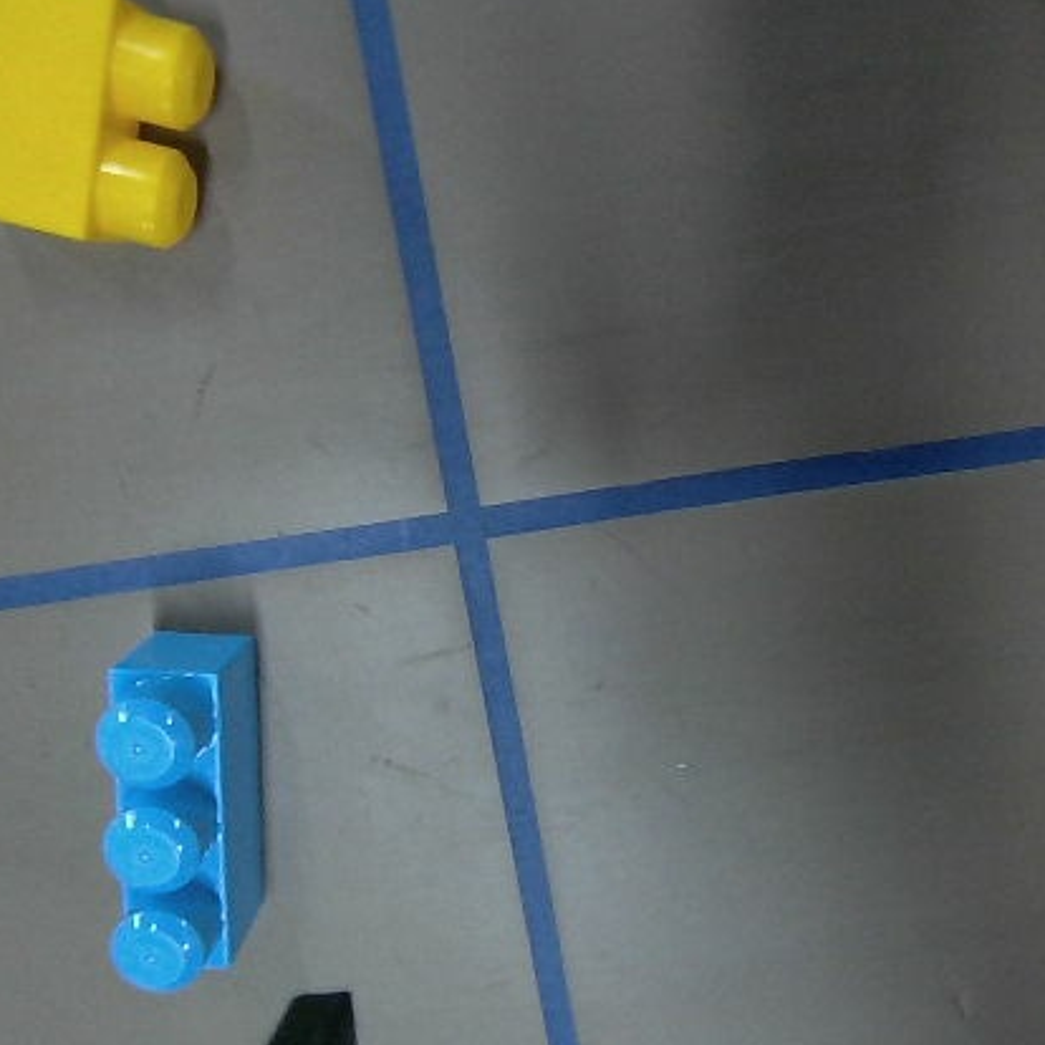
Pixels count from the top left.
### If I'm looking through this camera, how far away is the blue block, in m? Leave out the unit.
0.317

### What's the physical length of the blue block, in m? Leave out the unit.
0.101

